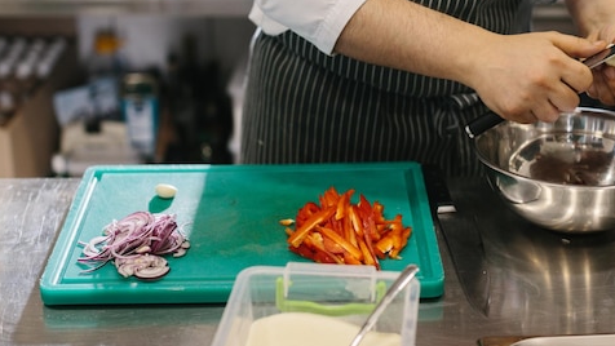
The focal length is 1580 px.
Prompt: Can you tell how far the green cutting board is from the camera in m? A rough figure will do. Digits only.
Response: 1.8

Prompt: I want to know how far the sliced red onion is from the camera. Measure in m. A rough figure will do. Digits only.
Response: 1.7

Prompt: For the log: distance between the spot at pixel <372, 177> and the sliced red onion @ <137, 245> in m? A rough figure will do. Digits only.
Response: 0.3

Prompt: Tell me the distance from the camera to the stainless steel mixing bowl. Measure in m. A rough figure will do. Digits only.
Response: 1.9

Prompt: Straight-line distance, the knife @ <589, 62> to the bottle @ <105, 78> in m? A rough figure will do. Digits only.
Response: 1.7

Prompt: Estimate the camera's range to the knife @ <589, 62>. Measure in m. A rough figure will do. Digits only.
Response: 1.8

Prompt: Depth estimate for the bottle @ <105, 78>, please. Measure in m. A rough figure will do. Digits only.
Response: 3.3

